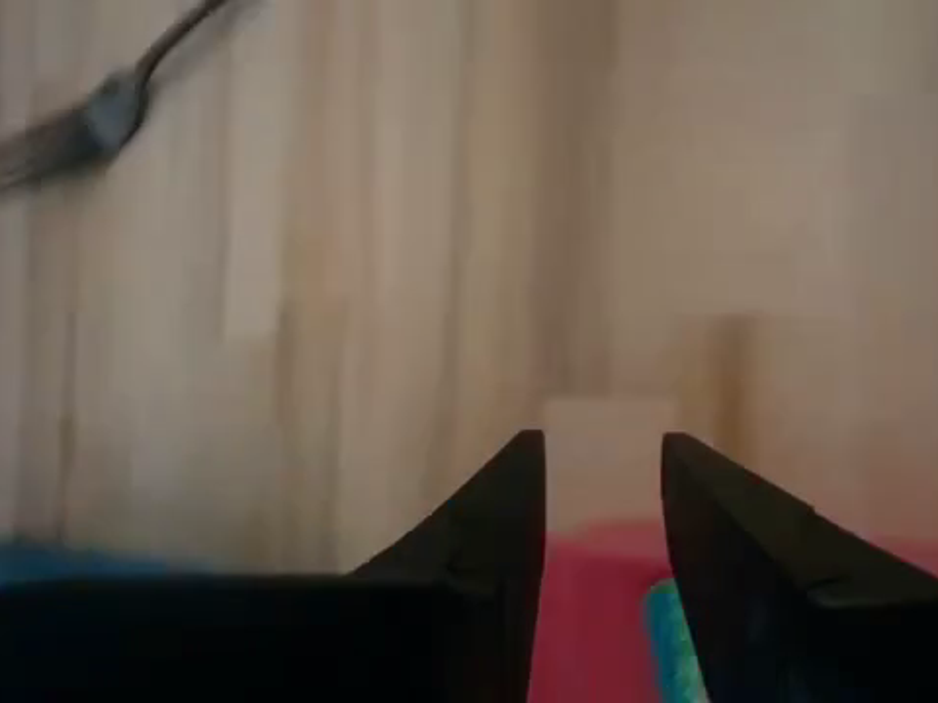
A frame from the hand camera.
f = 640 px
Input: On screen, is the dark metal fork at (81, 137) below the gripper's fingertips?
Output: No.
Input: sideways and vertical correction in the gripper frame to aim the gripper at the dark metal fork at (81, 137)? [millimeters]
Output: Left by 195 millimeters; up by 53 millimeters.
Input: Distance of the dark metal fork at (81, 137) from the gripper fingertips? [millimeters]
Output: Roughly 255 millimeters.
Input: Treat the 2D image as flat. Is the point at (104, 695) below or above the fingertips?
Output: Below.
